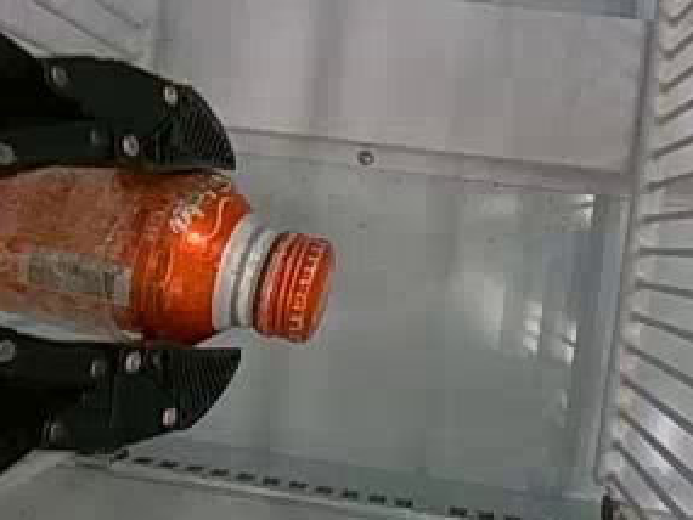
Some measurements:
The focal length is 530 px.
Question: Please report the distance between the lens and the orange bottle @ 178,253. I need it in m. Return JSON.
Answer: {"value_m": 0.152}

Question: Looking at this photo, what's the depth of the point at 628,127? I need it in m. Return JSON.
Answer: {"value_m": 0.269}

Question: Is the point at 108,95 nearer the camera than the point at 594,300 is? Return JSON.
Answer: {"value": true}

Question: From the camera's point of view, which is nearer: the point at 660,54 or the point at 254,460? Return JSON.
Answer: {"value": "point at 660,54"}

